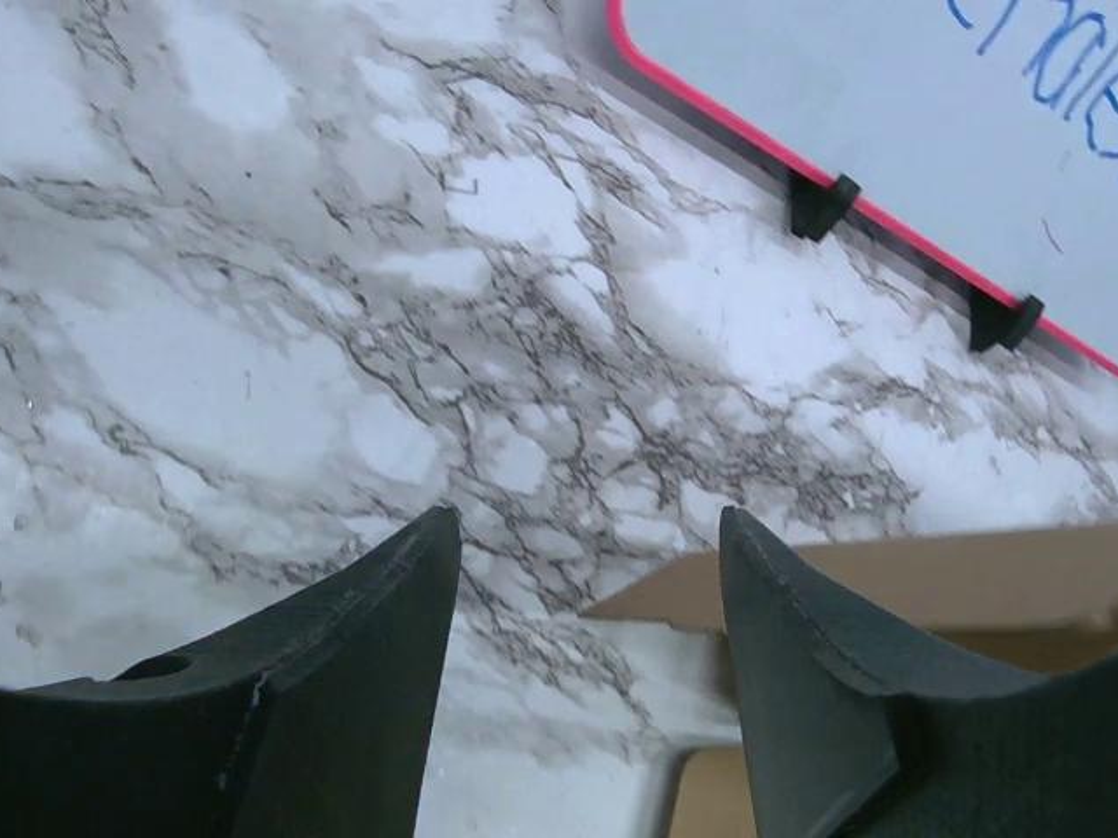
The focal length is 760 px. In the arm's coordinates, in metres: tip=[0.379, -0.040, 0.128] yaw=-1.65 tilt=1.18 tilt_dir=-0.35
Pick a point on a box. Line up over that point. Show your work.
Box: pixel (1035, 594)
Going straight down, the gripper lands at: (404, 554)
Offset right in the picture ≈ 0.088 m
Offset up in the picture ≈ -0.014 m
Picture right, in the arm's axes = (cos(yaw), sin(yaw)) = (cos(-1.65), sin(-1.65)) = (-0.079, -0.997)
Picture up, in the arm's axes = (-sin(yaw), cos(yaw)) = (0.997, -0.079)
Move = offset right * picture right + offset up * picture up = 0.088 * (-0.079, -0.997) + (-0.014) * (0.997, -0.079) = (-0.021, -0.087) m
Target = tip + move = (0.379, -0.040) + (-0.021, -0.087) = (0.358, -0.127) m
Length of the move = sqrt((-0.021)^2 + (-0.087)^2) = 0.089 m
Lined up already (within 0.02 m)? 0.089 >= 0.02, so no
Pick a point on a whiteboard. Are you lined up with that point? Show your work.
Whiteboard: pixel (1097, 147)
Going straight down, the gripper lands at: (404, 554)
Offset right in the picture ≈ 0.298 m
Offset up in the picture ≈ 0.199 m
Picture right, in the arm's axes = (cos(yaw), sin(yaw)) = (cos(-1.65), sin(-1.65)) = (-0.079, -0.997)
Picture up, in the arm's axes = (-sin(yaw), cos(yaw)) = (0.997, -0.079)
Move = offset right * picture right + offset up * picture up = 0.298 * (-0.079, -0.997) + 0.199 * (0.997, -0.079) = (0.175, -0.313) m
Target = tip + move = (0.379, -0.040) + (0.175, -0.313) = (0.554, -0.353) m
Length of the move = sqrt(0.175^2 + (-0.313)^2) = 0.359 m
Lined up (within 0.02 m)? 0.359 >= 0.02, so no
